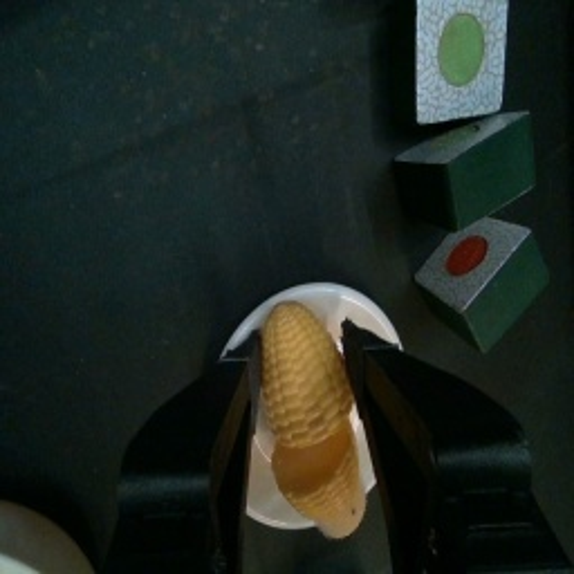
The corn at (306, 406) is how far from the small white plate at (364, 317)? Give it in centimetres. No need to be exact. 5 cm
How far is the corn at (306, 406) from me, looking through this camera? Give it in centimetres. No need to be exact. 14 cm
depth from camera for the small white plate at (364, 317)
Give it in centimetres. No need to be exact. 17 cm
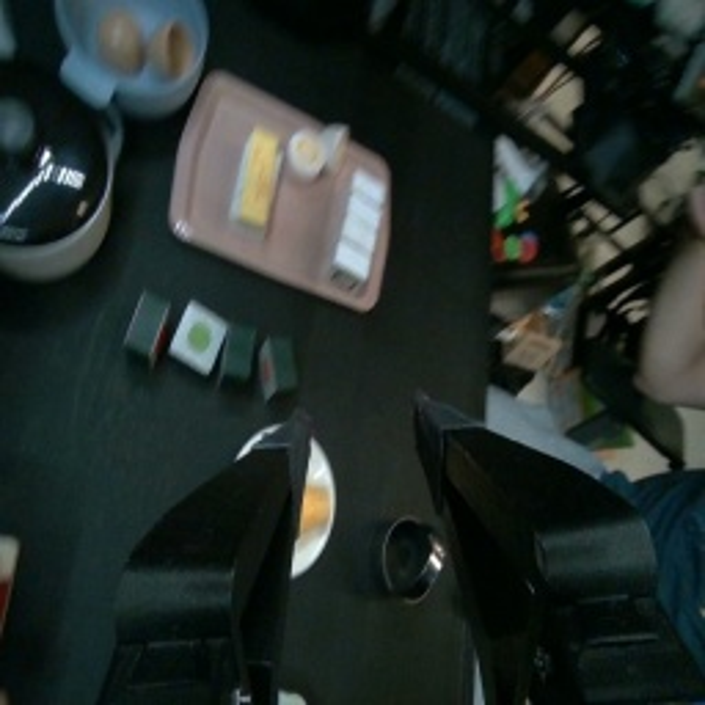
The point at (183, 618) is how far from the point at (640, 560)? Give it in centimetres. No need to be exact. 8 cm
How far is the point at (183, 618) from me, looking through this camera? Give it in centimetres. No need to be exact. 7 cm
depth from camera for the point at (158, 615)
Give it in centimetres. No need to be exact. 7 cm
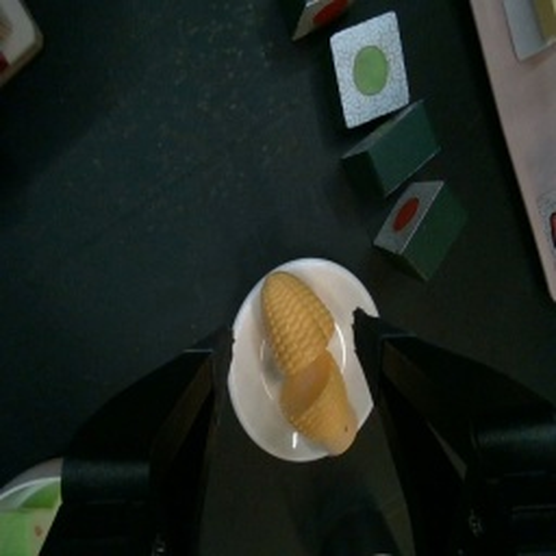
The point at (185, 281) is how far from the small white plate at (253, 383)? Give it in centimetres. No need to be exact. 7 cm
How far is the small white plate at (253, 383) from me, looking through this camera? Give it in centimetres. No need to be exact. 22 cm
depth from camera for the corn at (302, 361)
Give it in centimetres. No need to be exact. 19 cm
